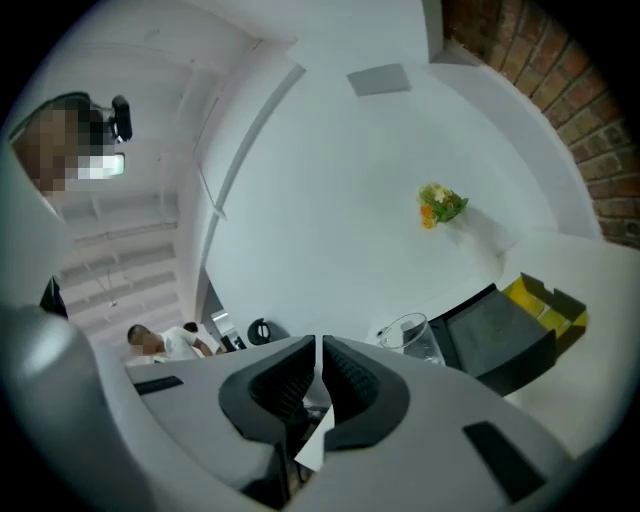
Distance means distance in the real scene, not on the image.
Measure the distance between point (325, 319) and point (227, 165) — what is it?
1.282 meters

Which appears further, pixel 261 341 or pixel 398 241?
pixel 261 341

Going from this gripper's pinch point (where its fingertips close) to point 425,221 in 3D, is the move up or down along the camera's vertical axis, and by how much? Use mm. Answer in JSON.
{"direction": "up", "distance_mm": 149}

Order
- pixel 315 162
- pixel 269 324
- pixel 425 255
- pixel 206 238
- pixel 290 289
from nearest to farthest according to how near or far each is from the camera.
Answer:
pixel 425 255
pixel 315 162
pixel 290 289
pixel 269 324
pixel 206 238

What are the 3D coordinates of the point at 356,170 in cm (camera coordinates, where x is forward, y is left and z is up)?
(55.8, -14.7, 35.5)

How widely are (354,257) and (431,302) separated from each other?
36.2 centimetres

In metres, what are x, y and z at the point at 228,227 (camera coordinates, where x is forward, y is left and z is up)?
(1.160, 0.783, 0.257)

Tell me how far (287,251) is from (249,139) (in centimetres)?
81.8

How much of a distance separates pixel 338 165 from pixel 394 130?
0.268 metres

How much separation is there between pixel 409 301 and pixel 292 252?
24.48 inches

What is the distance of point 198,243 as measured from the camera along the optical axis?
1.538m

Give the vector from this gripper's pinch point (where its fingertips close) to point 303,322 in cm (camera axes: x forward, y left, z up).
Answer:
(79.8, 9.9, -35.7)

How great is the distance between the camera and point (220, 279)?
1.479 meters

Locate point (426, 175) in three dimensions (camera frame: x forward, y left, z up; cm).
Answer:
(42.9, -37.4, 29.0)

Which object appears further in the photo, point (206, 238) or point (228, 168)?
point (206, 238)

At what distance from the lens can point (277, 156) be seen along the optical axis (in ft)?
2.460

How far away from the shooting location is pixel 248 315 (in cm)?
129.0

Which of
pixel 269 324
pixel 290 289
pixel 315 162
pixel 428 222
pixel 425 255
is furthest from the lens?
pixel 269 324

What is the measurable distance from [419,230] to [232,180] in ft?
4.186

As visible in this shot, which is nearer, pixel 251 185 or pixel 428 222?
pixel 428 222

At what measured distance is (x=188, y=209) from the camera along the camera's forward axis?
62.77 inches

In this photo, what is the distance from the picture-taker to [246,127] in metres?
0.767

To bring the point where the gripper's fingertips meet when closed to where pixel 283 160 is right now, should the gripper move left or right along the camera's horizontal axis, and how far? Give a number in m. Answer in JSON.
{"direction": "left", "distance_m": 0.195}

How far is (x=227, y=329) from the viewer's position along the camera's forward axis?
428.4 cm

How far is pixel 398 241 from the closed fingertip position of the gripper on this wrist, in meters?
0.539

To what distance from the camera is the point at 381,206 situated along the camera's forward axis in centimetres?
54.1

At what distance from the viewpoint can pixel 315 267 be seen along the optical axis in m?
0.764
